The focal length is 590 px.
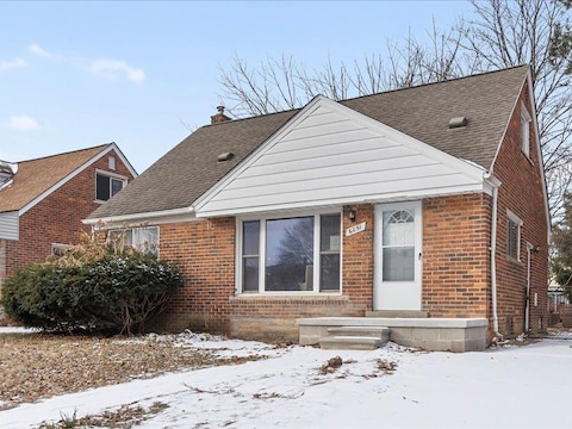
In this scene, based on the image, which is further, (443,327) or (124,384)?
(443,327)

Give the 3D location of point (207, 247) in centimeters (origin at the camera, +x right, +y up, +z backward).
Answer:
(-162, -68, -1233)

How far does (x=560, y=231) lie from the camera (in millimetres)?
23916

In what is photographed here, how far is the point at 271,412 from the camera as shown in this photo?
15.9ft

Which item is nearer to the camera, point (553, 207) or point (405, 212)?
point (405, 212)

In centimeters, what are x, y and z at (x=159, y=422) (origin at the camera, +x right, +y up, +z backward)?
(-101, -166, -474)

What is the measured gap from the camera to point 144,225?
13550mm

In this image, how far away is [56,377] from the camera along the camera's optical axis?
7.29 metres

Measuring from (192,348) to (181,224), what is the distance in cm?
379

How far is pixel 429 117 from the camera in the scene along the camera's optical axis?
1150 centimetres

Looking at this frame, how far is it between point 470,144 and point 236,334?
5756 mm

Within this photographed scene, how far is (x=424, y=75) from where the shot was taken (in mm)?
25300

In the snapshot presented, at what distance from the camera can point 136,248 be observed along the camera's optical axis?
1360cm

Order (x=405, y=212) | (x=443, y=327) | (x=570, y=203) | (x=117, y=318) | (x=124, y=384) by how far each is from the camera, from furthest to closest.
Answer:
(x=570, y=203) → (x=117, y=318) → (x=405, y=212) → (x=443, y=327) → (x=124, y=384)

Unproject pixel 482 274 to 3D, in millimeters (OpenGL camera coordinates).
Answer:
(3053, -938, -8954)

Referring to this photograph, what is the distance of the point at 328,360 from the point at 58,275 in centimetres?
665

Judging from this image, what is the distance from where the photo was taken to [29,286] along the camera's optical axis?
1206 centimetres

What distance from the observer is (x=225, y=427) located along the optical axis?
4.47 metres

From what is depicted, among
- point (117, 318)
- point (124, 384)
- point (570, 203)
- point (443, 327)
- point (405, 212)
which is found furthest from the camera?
point (570, 203)

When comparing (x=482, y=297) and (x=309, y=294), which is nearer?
(x=482, y=297)

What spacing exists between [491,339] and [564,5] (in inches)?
542

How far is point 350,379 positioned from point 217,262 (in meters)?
6.35

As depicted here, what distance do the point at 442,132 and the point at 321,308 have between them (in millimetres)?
3900
